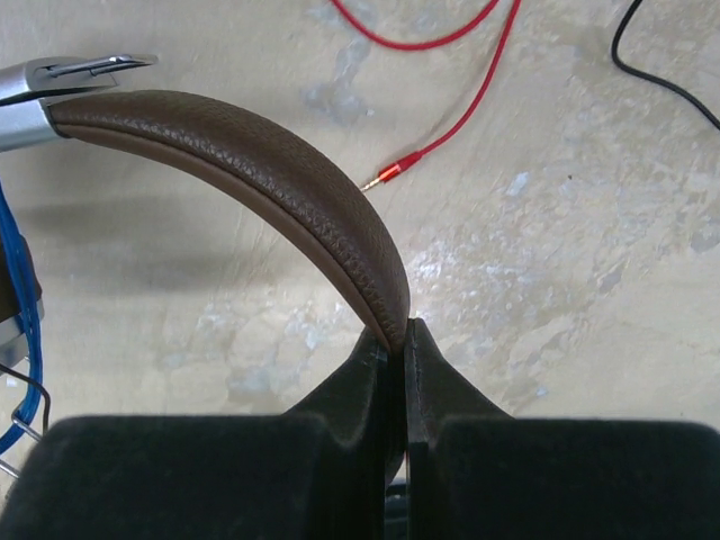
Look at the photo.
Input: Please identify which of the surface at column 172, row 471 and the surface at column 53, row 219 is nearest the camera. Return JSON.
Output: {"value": "surface at column 172, row 471"}
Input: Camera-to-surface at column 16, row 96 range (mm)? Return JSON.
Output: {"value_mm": 107}
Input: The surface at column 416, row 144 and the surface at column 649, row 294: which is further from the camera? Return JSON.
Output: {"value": "surface at column 649, row 294"}
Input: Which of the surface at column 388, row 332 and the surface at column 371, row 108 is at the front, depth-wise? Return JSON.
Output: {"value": "surface at column 388, row 332"}
